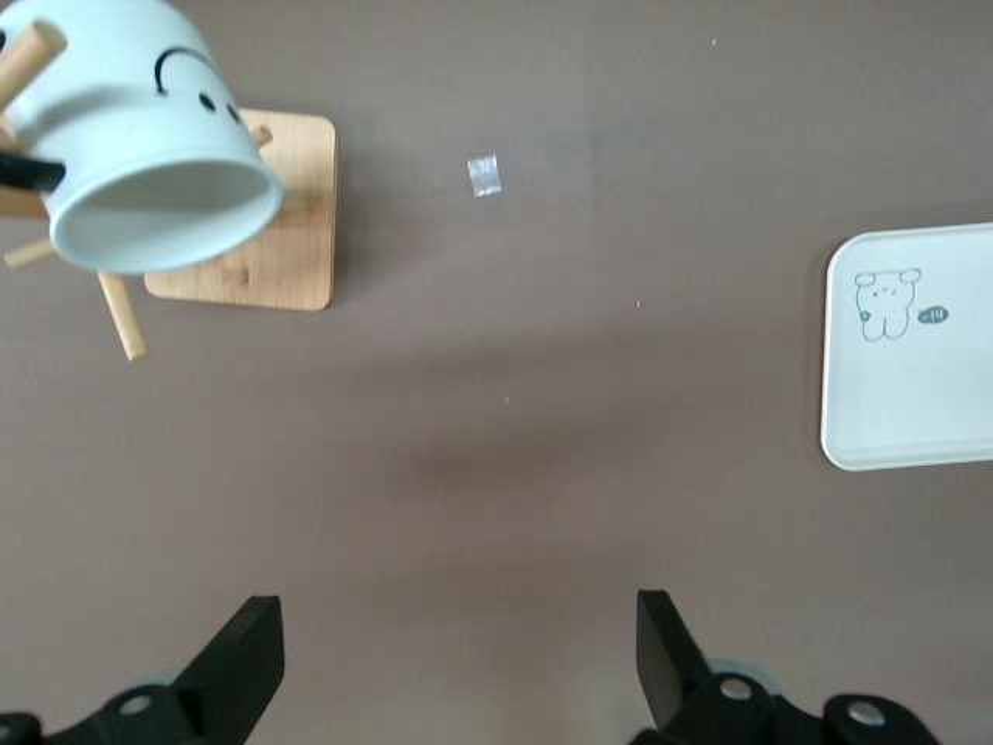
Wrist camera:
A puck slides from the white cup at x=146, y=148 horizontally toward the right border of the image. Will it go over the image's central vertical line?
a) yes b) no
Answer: a
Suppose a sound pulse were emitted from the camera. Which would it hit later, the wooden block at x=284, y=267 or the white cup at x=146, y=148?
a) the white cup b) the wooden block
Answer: b
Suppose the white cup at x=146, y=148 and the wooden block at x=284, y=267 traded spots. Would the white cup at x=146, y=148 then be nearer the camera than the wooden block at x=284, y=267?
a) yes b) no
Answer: b
